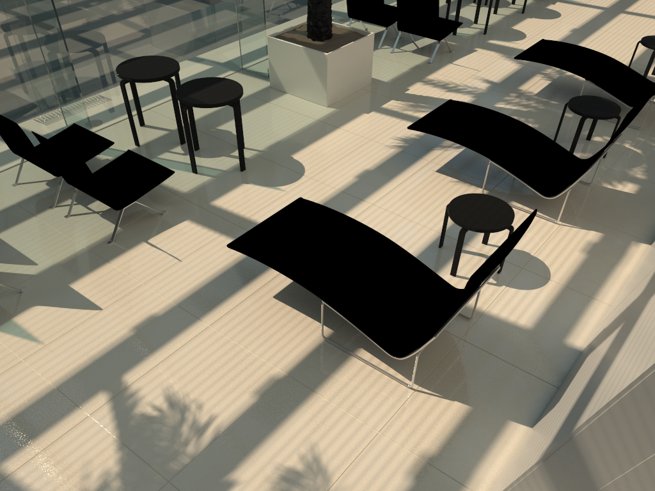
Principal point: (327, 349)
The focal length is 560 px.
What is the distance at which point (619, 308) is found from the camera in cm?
410

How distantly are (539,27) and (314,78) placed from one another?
490 centimetres

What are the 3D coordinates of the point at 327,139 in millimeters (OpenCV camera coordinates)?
(-4, -2493, 6633)

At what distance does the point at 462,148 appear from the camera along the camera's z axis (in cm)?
653

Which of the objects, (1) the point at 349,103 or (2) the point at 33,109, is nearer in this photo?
(2) the point at 33,109

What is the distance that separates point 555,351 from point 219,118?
504cm

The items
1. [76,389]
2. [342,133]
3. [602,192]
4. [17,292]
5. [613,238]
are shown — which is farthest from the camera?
[342,133]

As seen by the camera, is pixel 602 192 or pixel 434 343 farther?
pixel 602 192

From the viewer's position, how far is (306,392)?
13.1 feet

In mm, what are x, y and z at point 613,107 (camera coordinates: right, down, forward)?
(3138, -2655, 6128)

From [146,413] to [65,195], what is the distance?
3111mm

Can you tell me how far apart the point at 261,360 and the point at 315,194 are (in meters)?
2.37

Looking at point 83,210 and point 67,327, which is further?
point 83,210

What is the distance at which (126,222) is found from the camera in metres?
5.43

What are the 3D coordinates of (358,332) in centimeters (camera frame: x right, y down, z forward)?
(25, -14, 443)

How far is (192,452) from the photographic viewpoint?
3650 mm

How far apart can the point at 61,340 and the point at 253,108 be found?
433 cm

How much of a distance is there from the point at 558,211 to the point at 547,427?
3202 mm

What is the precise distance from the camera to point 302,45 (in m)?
7.06

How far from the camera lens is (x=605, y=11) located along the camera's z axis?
33.2ft

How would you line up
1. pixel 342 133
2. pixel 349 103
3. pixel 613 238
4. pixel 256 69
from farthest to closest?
1. pixel 256 69
2. pixel 349 103
3. pixel 342 133
4. pixel 613 238

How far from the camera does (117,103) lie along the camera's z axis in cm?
676

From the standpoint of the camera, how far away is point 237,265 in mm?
4986
